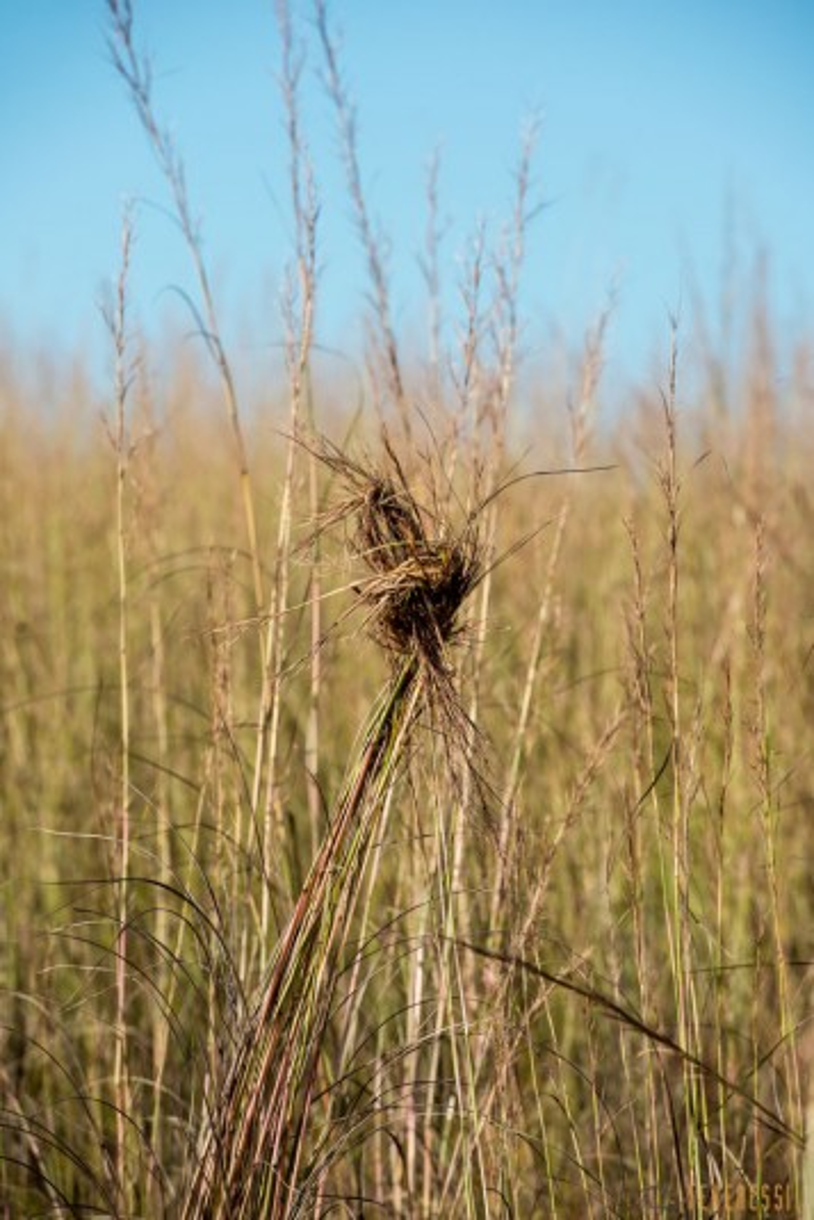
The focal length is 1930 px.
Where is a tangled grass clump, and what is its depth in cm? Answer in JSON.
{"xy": [409, 568], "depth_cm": 133.8}
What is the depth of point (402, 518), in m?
1.357
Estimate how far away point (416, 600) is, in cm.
135.9
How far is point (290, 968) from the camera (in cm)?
140.3
